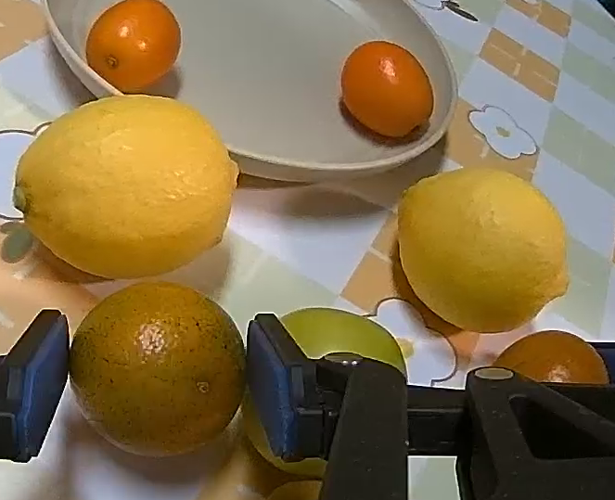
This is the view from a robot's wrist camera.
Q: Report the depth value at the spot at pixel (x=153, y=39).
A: Estimated at 0.251 metres.
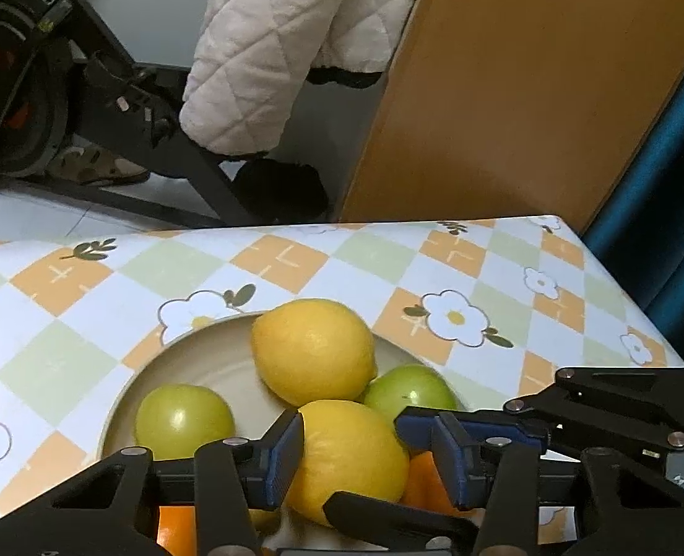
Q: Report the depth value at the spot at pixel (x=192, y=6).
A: Estimated at 0.940 metres.
